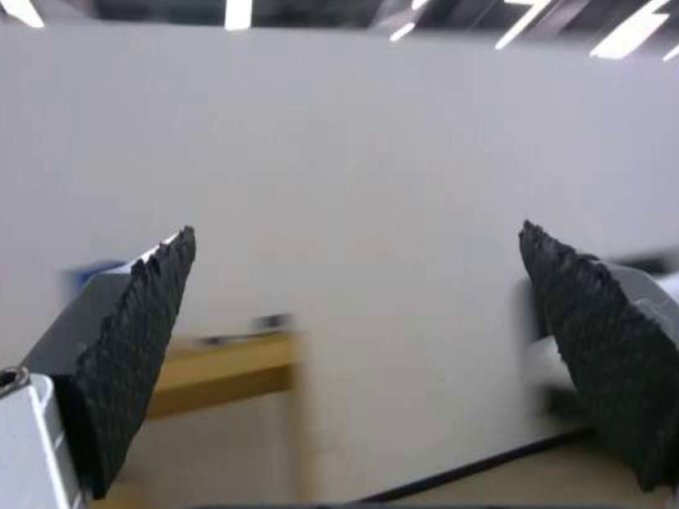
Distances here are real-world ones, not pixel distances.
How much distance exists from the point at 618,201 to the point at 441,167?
1.79 meters

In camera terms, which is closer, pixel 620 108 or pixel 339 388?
pixel 339 388

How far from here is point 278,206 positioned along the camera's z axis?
2.25 meters

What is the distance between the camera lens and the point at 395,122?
2.62 meters

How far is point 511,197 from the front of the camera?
292.3cm

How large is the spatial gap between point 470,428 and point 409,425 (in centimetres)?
46.3

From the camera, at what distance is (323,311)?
2285mm

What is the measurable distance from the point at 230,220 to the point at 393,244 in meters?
1.01

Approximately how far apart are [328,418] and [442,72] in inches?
76.03

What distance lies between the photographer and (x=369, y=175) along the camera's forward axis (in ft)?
8.18

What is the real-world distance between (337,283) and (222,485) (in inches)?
39.53

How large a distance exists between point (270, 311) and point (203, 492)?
0.74 m

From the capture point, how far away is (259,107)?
7.470ft

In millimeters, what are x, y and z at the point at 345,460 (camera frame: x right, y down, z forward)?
(28, 870, 2249)

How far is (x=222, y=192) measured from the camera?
214.0 centimetres

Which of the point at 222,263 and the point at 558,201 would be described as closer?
the point at 222,263

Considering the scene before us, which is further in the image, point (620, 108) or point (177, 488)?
point (620, 108)

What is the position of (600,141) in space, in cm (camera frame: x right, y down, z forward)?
(219.2, -71.5, 337.1)

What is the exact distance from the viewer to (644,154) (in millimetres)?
3592

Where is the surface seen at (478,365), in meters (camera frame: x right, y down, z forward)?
(0.915, 0.551, 2.667)

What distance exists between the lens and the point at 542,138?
3113mm
